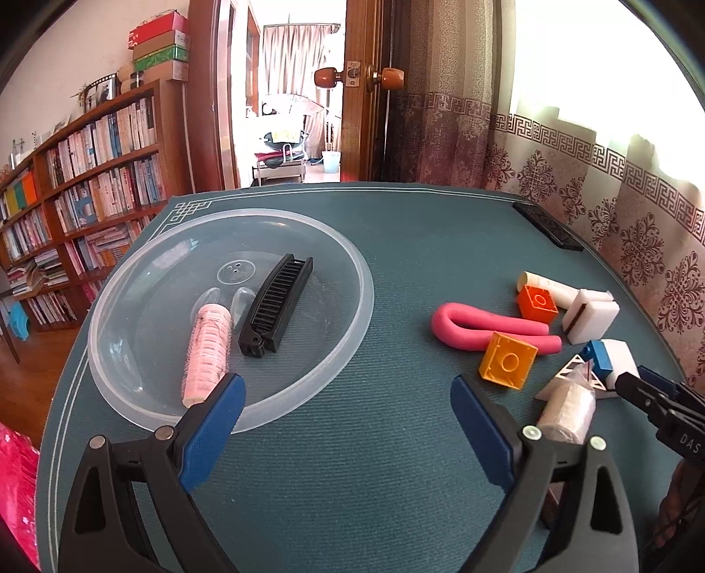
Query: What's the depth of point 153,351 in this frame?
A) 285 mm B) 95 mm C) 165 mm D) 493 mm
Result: C
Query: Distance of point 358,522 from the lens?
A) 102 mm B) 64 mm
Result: A
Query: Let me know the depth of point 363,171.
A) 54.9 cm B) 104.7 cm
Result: A
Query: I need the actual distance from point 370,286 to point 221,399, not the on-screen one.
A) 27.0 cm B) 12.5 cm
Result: B
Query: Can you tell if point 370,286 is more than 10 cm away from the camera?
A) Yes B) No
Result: A
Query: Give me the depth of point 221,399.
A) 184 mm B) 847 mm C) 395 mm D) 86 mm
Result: D
